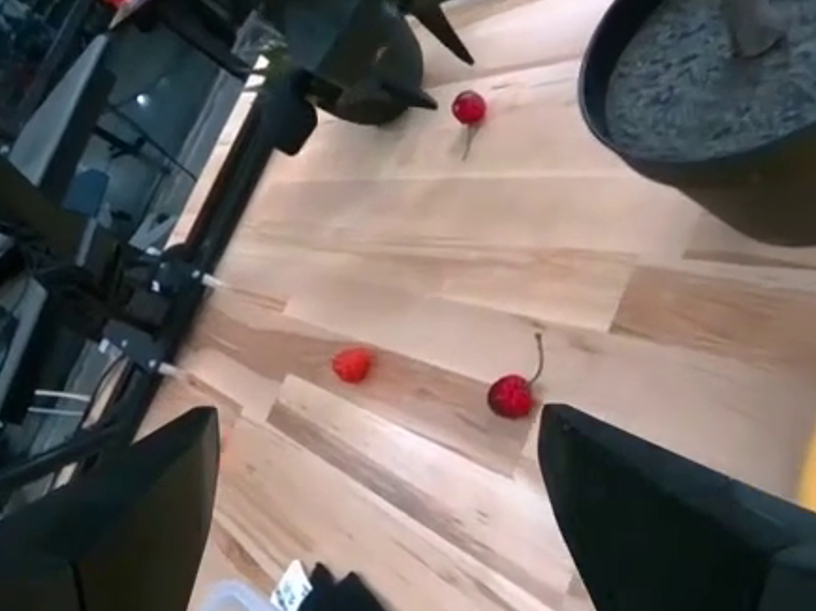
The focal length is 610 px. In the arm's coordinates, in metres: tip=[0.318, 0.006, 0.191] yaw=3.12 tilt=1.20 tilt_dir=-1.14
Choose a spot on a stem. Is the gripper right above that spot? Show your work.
Stem: at (754, 23)
Spot straight below the gripper: (779, 599)
Gap right in the picture ≈ 0.084 m, after correcting for the viewing angle (in raw pixels, the point is left of the landing spot)
Gap up in the picture ≈ 0.153 m
Picture right, in the arm's axes = (cos(yaw), sin(yaw)) = (cos(3.12), sin(3.12)) = (-1.000, 0.022)
Picture up, in the arm's axes = (-sin(yaw), cos(yaw)) = (-0.022, -1.000)
Move = gap right × picture right + gap up × picture up = 0.084 × (-1.000, 0.022) + 0.153 × (-0.022, -1.000) = (-0.087, -0.151) m
Target = tip + move = (0.318, 0.006) + (-0.087, -0.151) = (0.231, -0.145) m
Length of the move = √((-0.087)² + (-0.151)²) = 0.174 m
Lined up (within 0.02 m)? 0.174 ≥ 0.02, so no
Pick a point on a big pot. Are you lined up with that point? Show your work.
Big pot: at (803, 190)
Spot straight below the gripper: (779, 599)
Gap right in the picture ≈ 0.070 m
Gap up in the picture ≈ 0.109 m
Picture right, in the arm's axes = (cos(yaw), sin(yaw)) = (cos(3.12), sin(3.12)) = (-1.000, 0.022)
Picture up, in the arm's axes = (-sin(yaw), cos(yaw)) = (-0.022, -1.000)
Move = gap right × picture right + gap up × picture up = 0.070 × (-1.000, 0.022) + 0.109 × (-0.022, -1.000) = (-0.072, -0.107) m
Target = tip + move = (0.318, 0.006) + (-0.072, -0.107) = (0.246, -0.101) m
Length of the move = √((-0.072)² + (-0.107)²) = 0.129 m
Lined up (within 0.02 m)? 0.129 ≥ 0.02, so no
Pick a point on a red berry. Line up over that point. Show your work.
Red berry: at (470, 102)
Spot straight below the gripper: (779, 599)
Gap right in the picture ≈ -0.058 m
Gap up in the picture ≈ 0.339 m
Picture right, in the arm's axes = (cos(yaw), sin(yaw)) = (cos(3.12), sin(3.12)) = (-1.000, 0.022)
Picture up, in the arm's axes = (-sin(yaw), cos(yaw)) = (-0.022, -1.000)
Move = gap right × picture right + gap up × picture up = -0.058 × (-1.000, 0.022) + 0.339 × (-0.022, -1.000) = (0.051, -0.340) m
Target = tip + move = (0.318, 0.006) + (0.051, -0.340) = (0.369, -0.334) m
Length of the move = √(0.051² + (-0.340)²) = 0.344 m
Lined up before the move (within 0.02 m)? 0.344 ≥ 0.02, so no
